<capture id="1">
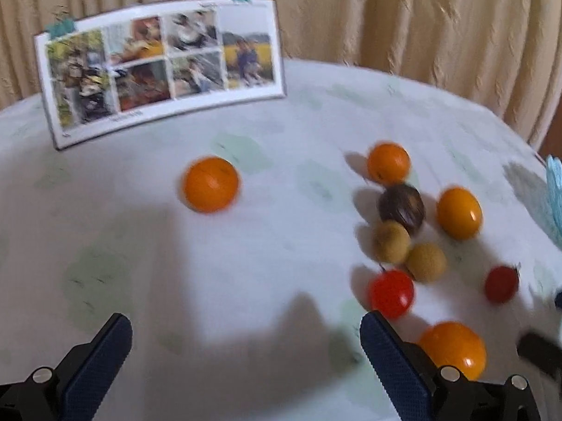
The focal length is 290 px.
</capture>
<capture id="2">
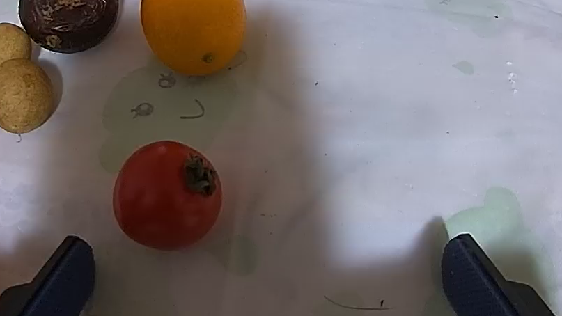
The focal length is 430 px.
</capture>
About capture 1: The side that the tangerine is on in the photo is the right.
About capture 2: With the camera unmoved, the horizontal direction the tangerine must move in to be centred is right.
